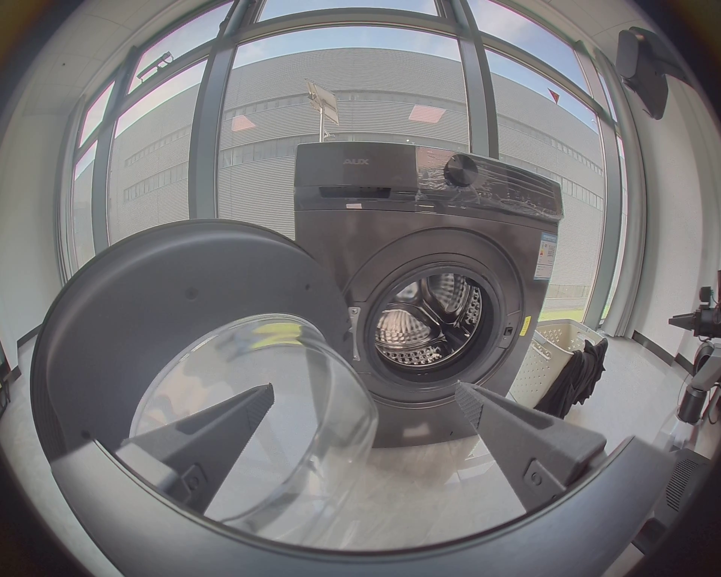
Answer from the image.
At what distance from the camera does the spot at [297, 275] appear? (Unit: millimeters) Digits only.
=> 214
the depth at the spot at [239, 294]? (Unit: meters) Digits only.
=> 0.151
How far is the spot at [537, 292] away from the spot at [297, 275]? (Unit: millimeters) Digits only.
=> 534
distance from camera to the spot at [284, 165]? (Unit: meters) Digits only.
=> 0.894
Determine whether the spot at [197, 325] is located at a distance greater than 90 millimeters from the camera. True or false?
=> true
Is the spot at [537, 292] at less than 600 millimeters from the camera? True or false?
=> true
